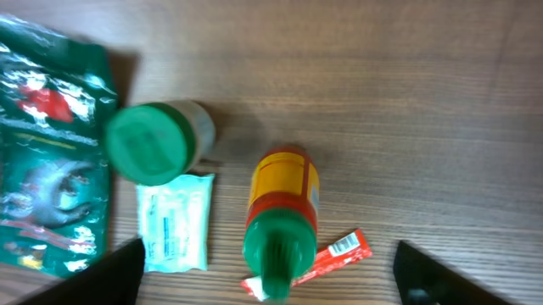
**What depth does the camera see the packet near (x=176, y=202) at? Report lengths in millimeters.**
294

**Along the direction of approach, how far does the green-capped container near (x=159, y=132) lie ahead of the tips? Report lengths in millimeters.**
127

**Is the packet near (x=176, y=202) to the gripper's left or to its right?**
left

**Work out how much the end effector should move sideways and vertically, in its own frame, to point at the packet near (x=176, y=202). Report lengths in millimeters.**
101 to the left and 100 down

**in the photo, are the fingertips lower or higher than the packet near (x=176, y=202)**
lower

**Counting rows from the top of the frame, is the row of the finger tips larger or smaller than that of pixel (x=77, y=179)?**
larger

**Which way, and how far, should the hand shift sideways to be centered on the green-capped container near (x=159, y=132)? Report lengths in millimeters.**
86 to the left

